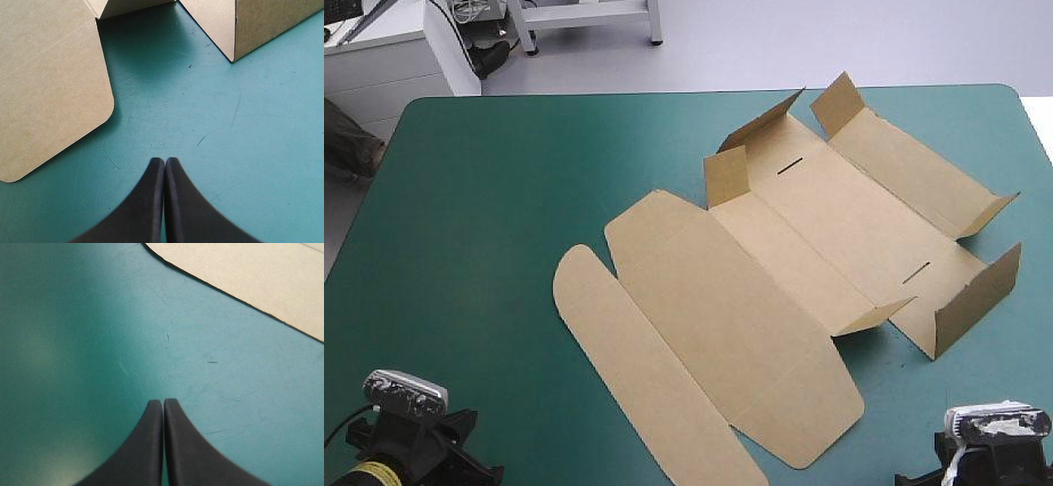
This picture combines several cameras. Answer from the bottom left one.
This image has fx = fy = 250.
What is the Euclidean distance from the gripper fingertips to the rounded tongue at (x=263, y=278)?

198 millimetres

